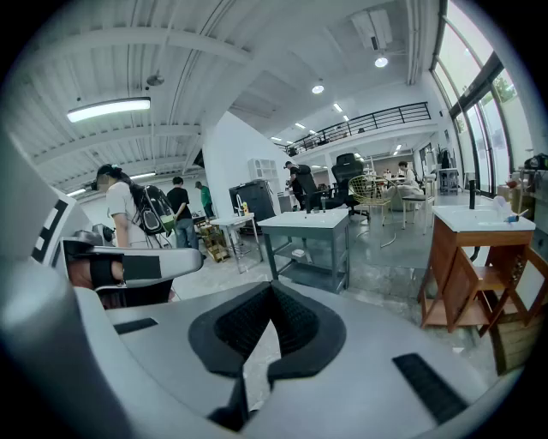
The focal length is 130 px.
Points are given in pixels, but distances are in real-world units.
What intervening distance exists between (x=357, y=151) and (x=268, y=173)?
456.6cm

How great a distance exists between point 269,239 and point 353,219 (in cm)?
176.6

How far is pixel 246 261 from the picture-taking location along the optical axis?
2148 millimetres

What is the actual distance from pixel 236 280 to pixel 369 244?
5.635ft

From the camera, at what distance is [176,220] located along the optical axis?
2.13 meters

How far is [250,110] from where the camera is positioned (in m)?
5.92

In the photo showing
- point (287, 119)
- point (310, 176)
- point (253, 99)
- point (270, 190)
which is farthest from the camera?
point (287, 119)

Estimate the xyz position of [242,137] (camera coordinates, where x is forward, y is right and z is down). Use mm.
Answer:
(3613, -906, -2505)

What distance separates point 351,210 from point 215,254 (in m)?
2.68

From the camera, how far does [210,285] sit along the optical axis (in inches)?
63.91

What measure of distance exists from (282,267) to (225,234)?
60.02 inches

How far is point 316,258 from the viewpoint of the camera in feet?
3.39

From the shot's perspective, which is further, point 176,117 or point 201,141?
point 201,141

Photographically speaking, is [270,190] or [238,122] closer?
[270,190]

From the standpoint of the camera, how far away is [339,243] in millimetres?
1217

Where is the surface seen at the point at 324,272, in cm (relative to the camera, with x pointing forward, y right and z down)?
(118.7, 53.2, 54.4)

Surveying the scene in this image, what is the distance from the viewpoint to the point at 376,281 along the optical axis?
881 mm

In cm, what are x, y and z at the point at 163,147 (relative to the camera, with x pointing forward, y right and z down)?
(258.9, -285.8, -185.7)

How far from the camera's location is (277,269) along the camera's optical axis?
63.19 inches

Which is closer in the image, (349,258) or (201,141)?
(349,258)

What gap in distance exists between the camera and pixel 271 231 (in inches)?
43.57

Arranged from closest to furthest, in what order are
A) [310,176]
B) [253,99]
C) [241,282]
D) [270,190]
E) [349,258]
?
[349,258] < [241,282] < [310,176] < [270,190] < [253,99]

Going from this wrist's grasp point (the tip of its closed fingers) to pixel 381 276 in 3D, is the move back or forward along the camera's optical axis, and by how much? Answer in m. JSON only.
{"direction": "forward", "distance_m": 0.742}

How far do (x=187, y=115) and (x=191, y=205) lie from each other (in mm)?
3379

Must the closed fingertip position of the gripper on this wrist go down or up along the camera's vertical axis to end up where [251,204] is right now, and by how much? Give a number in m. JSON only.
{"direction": "up", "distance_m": 0.310}

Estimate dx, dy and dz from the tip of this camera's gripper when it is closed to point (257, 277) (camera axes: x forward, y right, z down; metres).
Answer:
(1.529, -0.187, 0.742)

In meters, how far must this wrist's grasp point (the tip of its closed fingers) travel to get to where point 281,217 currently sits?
1.21
